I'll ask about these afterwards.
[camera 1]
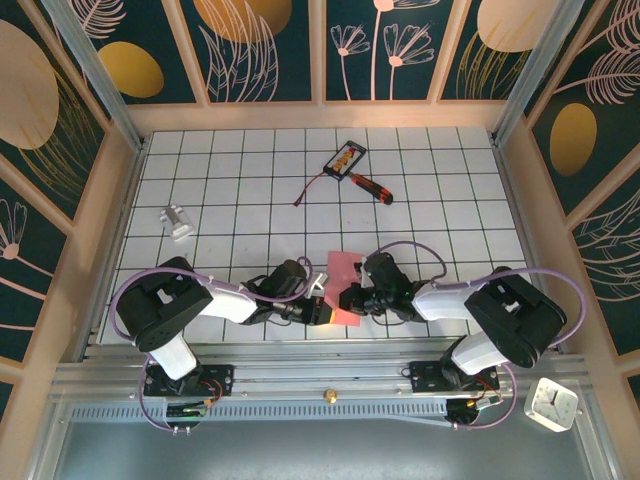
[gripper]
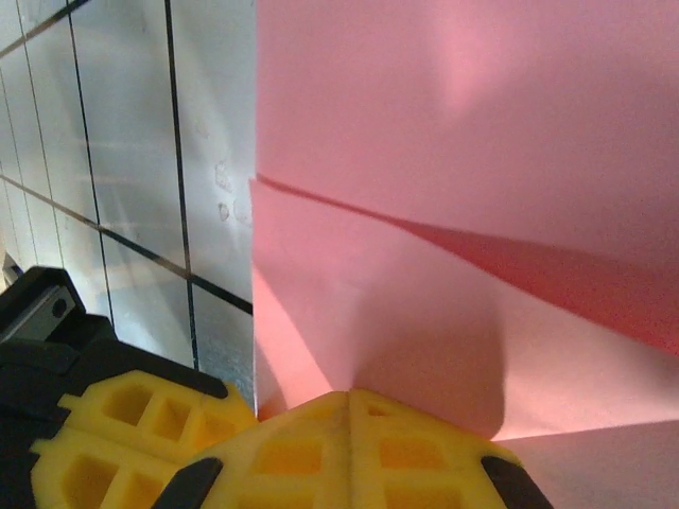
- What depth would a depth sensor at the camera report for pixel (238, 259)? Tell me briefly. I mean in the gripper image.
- Roughly 121 mm.
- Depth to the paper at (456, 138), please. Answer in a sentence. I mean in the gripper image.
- The camera is 66 mm from the paper at (456, 138).
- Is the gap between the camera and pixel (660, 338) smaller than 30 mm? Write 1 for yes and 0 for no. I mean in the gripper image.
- 0
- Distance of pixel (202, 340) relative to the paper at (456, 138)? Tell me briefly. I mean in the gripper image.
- Looks like 118 mm.
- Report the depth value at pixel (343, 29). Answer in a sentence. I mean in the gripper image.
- The camera is 78 mm from pixel (343, 29).
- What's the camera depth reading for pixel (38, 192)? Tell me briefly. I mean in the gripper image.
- Somewhere near 309 mm.
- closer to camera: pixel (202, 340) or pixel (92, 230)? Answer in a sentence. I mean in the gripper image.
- That's pixel (202, 340).
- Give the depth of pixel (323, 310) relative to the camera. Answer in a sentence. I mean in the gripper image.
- I'd estimate 96 mm.
